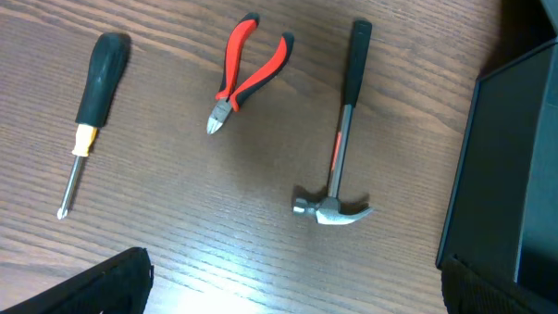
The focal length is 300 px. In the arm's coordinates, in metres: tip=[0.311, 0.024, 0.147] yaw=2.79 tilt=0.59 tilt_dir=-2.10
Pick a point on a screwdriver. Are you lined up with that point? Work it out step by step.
Screwdriver: at (109, 55)
Going straight down, the gripper lands at: (273, 224)
Gap right in the picture ≈ -0.132 m
Gap up in the picture ≈ 0.133 m
Picture right, in the arm's axes = (cos(yaw), sin(yaw)) = (cos(2.79), sin(2.79)) = (-0.939, 0.344)
Picture up, in the arm's axes = (-sin(yaw), cos(yaw)) = (-0.344, -0.939)
Move = gap right × picture right + gap up × picture up = -0.132 × (-0.939, 0.344) + 0.133 × (-0.344, -0.939) = (0.078, -0.170) m
Target = tip + move = (0.311, 0.024) + (0.078, -0.170) = (0.389, -0.146) m
Length of the move = √(0.078² + (-0.170)²) = 0.187 m
Lined up (within 0.02 m)? 0.187 ≥ 0.02, so no
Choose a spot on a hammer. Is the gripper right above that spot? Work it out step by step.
Hammer: at (324, 210)
Going straight down, the gripper lands at: (273, 224)
Gap right in the picture ≈ 0.040 m
Gap up in the picture ≈ 0.013 m
Picture right, in the arm's axes = (cos(yaw), sin(yaw)) = (cos(2.79), sin(2.79)) = (-0.939, 0.344)
Picture up, in the arm's axes = (-sin(yaw), cos(yaw)) = (-0.344, -0.939)
Move = gap right × picture right + gap up × picture up = 0.040 × (-0.939, 0.344) + 0.013 × (-0.344, -0.939) = (-0.042, 0.002) m
Target = tip + move = (0.311, 0.024) + (-0.042, 0.002) = (0.269, 0.026) m
Length of the move = √((-0.042)² + 0.002²) = 0.042 m
Lined up (within 0.02 m)? 0.042 ≥ 0.02, so no
